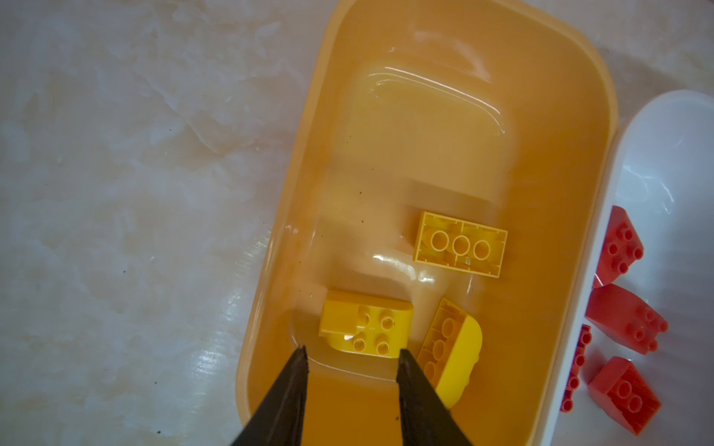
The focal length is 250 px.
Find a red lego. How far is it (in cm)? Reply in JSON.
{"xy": [618, 389], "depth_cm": 18.9}
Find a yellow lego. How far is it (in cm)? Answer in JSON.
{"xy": [365, 324], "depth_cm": 16.7}
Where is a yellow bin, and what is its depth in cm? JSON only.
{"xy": [459, 116], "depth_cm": 18.8}
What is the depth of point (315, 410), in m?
0.15
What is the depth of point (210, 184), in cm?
17.4
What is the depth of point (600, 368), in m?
0.21
